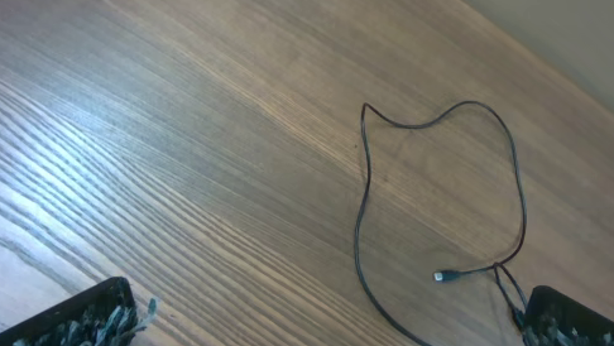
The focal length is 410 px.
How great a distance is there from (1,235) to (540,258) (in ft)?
1.829

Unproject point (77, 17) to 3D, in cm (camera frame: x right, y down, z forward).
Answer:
(-23.1, -15.8, 42.4)

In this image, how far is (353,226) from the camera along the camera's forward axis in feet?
1.423

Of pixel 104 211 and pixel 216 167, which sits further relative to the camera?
pixel 216 167

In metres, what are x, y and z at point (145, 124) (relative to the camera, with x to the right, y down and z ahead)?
(-0.155, -0.047, 0.406)

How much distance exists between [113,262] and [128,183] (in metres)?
0.070

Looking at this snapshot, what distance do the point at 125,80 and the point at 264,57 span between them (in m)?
0.150

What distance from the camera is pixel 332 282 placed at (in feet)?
1.332

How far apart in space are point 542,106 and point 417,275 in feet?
1.191

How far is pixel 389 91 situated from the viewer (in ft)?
1.693

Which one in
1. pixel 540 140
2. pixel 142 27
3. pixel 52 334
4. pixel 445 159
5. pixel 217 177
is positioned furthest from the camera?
pixel 540 140

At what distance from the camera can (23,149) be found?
36.6 cm

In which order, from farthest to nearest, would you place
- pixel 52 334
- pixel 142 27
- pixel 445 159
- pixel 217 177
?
pixel 445 159 > pixel 142 27 > pixel 217 177 > pixel 52 334

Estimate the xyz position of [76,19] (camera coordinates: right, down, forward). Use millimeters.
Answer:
(-232, -155, 423)

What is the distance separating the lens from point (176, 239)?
0.378 metres

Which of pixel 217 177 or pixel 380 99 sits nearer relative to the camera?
pixel 217 177

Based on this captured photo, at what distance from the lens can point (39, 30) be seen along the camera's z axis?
1.339 feet

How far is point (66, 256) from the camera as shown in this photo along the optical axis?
34.8 cm

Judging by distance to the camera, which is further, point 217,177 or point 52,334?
point 217,177

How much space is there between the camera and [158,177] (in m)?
0.392

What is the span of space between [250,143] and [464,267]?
27.5 cm

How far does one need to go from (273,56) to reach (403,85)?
17.4cm

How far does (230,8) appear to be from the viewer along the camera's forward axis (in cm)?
48.6
